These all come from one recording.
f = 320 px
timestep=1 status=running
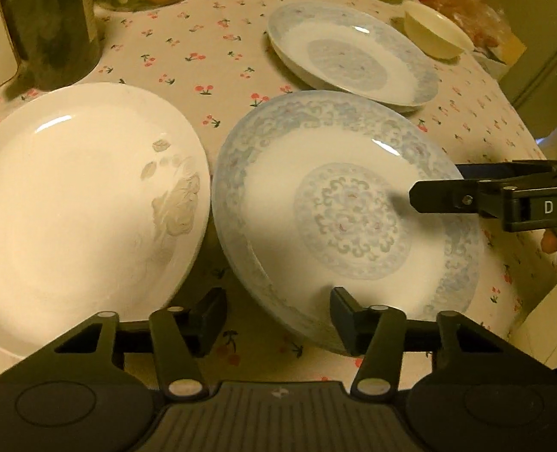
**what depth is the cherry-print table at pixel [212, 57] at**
23.9 cm

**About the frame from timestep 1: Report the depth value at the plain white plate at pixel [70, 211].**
15.8 cm

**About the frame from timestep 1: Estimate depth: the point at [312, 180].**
19.7 cm

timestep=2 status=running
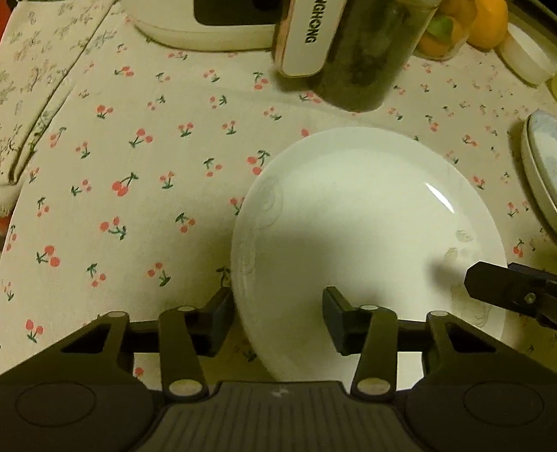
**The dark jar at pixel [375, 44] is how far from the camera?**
17.2 cm

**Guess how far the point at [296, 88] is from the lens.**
22.8 cm

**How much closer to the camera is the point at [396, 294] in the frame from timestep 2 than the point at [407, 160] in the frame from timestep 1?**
4.2 cm

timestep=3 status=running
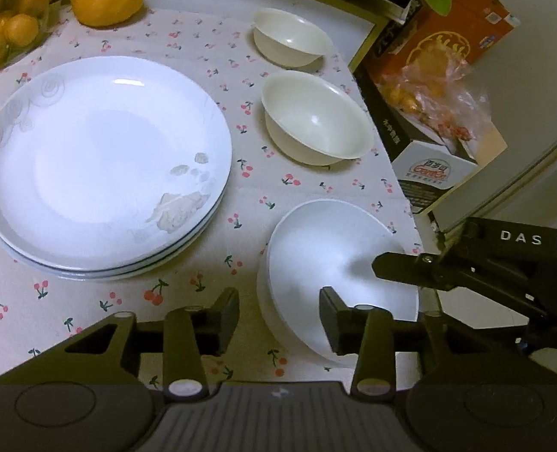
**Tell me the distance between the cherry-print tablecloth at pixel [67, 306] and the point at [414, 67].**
70.6 cm

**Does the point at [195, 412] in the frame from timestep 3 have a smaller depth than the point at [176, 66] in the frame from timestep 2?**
yes

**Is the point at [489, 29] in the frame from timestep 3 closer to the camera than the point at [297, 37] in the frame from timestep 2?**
no

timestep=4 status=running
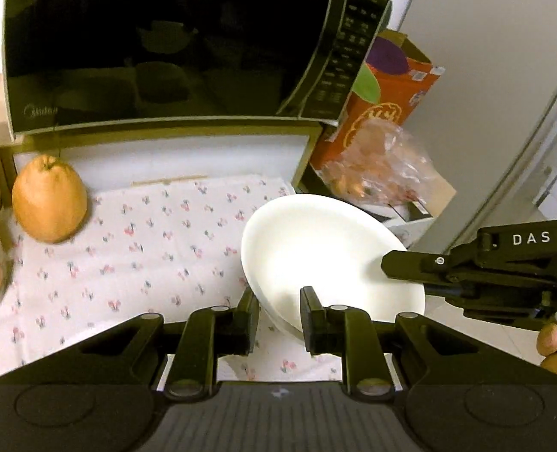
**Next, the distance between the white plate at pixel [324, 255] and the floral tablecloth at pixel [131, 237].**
24.8 cm

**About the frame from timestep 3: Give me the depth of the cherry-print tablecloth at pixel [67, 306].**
15.4 cm

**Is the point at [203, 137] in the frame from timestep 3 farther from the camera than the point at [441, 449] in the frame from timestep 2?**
yes

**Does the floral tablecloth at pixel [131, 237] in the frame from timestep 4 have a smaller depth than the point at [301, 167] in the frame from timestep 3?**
no

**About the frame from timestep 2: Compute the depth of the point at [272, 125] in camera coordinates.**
21.0 cm

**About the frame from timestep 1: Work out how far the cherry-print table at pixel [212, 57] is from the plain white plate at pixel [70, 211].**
17.0 cm

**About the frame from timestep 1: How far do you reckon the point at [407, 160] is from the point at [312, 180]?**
7.9 cm

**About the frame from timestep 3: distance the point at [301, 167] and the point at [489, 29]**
59.5 cm

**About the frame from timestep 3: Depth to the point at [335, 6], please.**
39.9 cm

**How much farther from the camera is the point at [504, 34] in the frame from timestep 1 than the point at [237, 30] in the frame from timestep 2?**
33.1 cm

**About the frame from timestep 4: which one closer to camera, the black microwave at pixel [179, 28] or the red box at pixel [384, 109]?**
the black microwave

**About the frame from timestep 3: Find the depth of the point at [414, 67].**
57.4 cm

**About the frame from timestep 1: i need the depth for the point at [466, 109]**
30.4 cm

